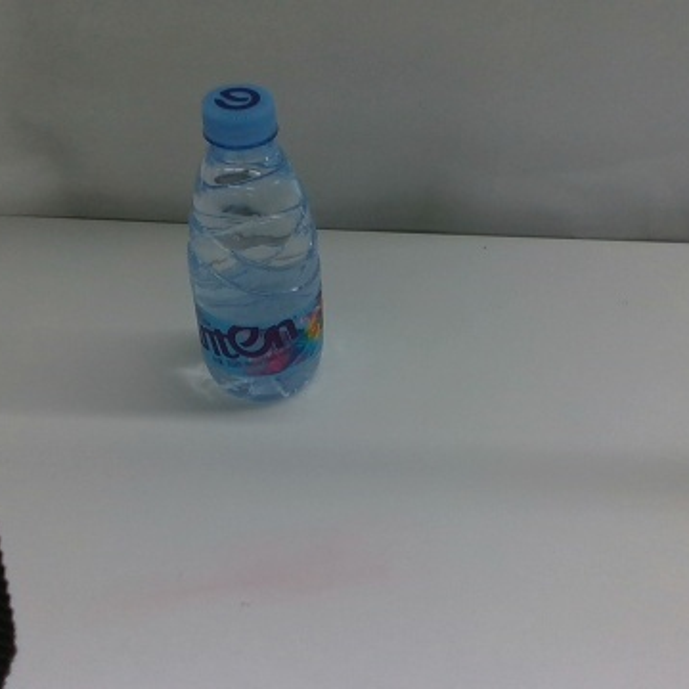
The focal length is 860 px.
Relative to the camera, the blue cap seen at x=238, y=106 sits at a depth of 0.363 m.
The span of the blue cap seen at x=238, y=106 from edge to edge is 0.029 m.
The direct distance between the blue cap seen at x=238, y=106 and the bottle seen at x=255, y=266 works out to 0.077 m.
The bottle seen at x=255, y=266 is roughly 0.062 m across.
